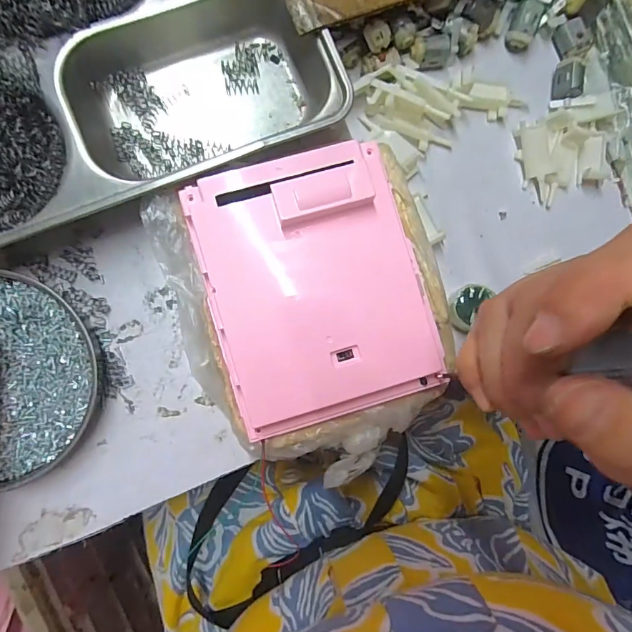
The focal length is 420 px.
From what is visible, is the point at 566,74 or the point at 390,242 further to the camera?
the point at 566,74

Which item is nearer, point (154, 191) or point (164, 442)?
point (154, 191)

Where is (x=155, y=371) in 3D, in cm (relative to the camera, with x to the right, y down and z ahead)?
(-11.2, 3.9, 29.6)

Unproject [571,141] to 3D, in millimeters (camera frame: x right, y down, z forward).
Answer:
(195, -133, 323)

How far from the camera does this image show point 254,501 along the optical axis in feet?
1.218

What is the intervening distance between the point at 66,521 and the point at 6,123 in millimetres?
258

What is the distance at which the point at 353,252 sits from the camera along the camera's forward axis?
0.255m

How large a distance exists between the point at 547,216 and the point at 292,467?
30.1cm

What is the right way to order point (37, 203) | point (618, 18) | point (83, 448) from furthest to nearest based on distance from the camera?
point (618, 18), point (83, 448), point (37, 203)

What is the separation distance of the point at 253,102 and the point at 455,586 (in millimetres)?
319

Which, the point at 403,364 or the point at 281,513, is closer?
the point at 403,364

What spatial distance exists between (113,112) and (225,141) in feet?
0.251

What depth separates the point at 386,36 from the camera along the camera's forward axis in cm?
29.1

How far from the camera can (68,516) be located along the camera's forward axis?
0.286m

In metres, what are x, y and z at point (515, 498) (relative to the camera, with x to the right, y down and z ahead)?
(0.189, 0.173, 0.402)

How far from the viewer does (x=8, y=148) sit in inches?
10.12

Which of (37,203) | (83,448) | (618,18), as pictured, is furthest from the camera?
(618,18)

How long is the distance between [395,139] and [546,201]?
5.01 inches

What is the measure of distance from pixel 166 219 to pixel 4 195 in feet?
0.318

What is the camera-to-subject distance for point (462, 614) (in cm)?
18.6

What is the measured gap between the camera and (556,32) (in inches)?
12.77

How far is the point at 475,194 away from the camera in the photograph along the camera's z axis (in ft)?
1.058

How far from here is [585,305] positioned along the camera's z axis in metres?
0.110
